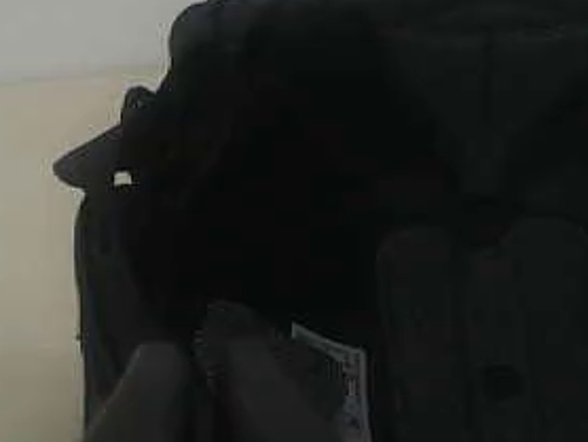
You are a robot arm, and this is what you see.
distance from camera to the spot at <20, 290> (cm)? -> 48.5 cm
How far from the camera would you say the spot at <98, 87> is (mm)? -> 677 mm
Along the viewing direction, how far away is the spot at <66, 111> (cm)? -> 64.9 cm
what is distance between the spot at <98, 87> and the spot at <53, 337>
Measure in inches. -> 10.4 in
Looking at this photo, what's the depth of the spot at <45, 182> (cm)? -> 57.1 cm
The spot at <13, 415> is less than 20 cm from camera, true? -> No
